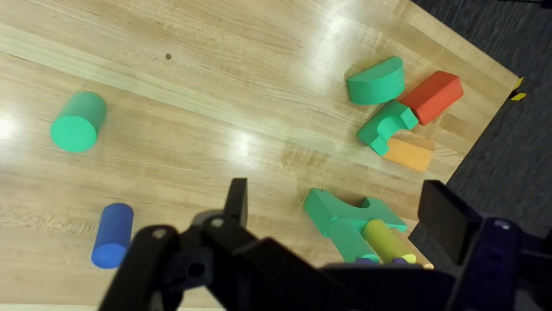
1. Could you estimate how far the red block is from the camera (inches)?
Roughly 17.7 in from the viewpoint.
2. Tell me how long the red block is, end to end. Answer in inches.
3.1 in end to end.
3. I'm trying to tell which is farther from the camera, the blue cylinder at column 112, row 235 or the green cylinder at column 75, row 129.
The more distant is the blue cylinder.
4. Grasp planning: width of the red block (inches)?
Maybe 2.1 in.
